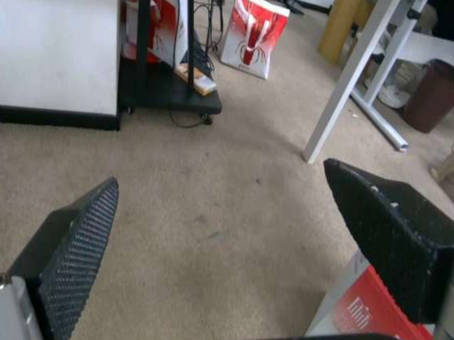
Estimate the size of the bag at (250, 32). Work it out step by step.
Physical size: about 26.8 cm
Edge pixels: (228, 25), (276, 41)
Apparent size = sqrt((276 - 228)^2 + (41 - 25)^2) = 51 px
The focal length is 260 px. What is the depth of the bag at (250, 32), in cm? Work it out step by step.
Distance from the camera = focal length * physical size / apparent size = 260 * 26.8 / 51 = 136.6 cm
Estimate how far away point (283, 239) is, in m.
0.82
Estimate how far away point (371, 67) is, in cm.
176.1
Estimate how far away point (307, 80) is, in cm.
167.5
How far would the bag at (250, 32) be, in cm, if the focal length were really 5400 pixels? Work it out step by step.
Distance from the camera = focal length * physical size / apparent size = 5400 * 26.8 / 51 = 2837.6 cm
